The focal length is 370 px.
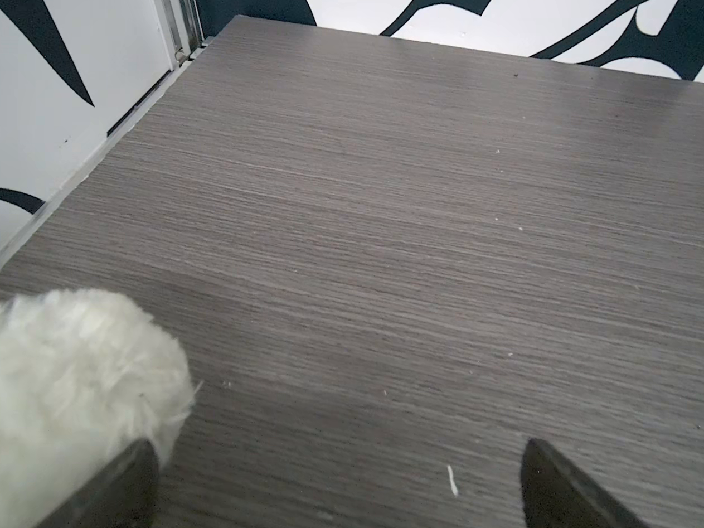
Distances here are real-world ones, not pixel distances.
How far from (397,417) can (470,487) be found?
3.5 cm

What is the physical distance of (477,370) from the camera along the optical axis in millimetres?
179

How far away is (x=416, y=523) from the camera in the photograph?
0.142m

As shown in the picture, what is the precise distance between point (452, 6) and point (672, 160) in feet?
0.751

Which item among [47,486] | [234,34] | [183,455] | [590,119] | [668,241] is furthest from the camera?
[234,34]

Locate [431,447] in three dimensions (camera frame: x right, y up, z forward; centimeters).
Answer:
(3.2, -7.0, 15.7)

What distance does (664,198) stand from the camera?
0.264 meters

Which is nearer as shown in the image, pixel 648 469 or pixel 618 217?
pixel 648 469

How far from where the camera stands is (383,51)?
1.212 feet

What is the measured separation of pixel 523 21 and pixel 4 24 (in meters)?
0.429

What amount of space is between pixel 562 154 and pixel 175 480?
1.013 ft

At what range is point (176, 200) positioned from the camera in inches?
9.08

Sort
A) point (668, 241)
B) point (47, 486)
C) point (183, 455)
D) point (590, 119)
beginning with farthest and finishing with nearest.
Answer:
point (590, 119) → point (668, 241) → point (183, 455) → point (47, 486)

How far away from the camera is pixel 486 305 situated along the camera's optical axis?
201mm

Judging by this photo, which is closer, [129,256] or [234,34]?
[129,256]

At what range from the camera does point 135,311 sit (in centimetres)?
10.4

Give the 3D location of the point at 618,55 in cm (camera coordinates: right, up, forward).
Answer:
(26.0, 19.2, 37.3)

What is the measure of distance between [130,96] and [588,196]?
16.32 inches

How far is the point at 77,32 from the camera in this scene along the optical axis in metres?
0.292

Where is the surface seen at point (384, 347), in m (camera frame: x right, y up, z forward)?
(0.015, -0.037, 0.182)

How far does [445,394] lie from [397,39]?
0.350 metres

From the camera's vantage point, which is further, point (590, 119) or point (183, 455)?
point (590, 119)

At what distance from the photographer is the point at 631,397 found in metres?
0.177
